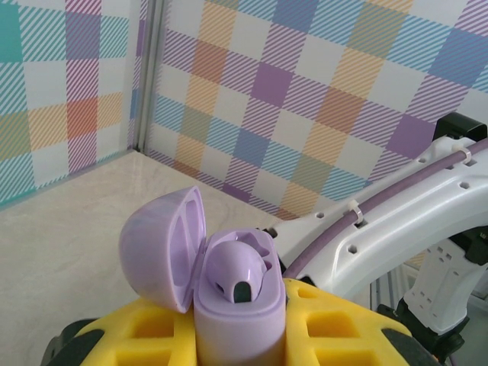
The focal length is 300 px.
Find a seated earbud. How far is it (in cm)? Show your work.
Position in the image: (236, 267)
Endpoints: (236, 241), (236, 302)
Size in the image = 302 - 241 = 61 px
True size ≈ 1.3 cm
Depth = focal length · true size / size in the image = 300 · 1.3 / 61 = 6.4 cm
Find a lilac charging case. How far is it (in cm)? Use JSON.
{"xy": [170, 267], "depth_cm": 5.8}
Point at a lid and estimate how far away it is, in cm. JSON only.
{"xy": [163, 234], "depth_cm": 6.0}
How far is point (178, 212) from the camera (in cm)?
7.1
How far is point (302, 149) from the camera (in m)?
0.78
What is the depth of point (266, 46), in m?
0.71
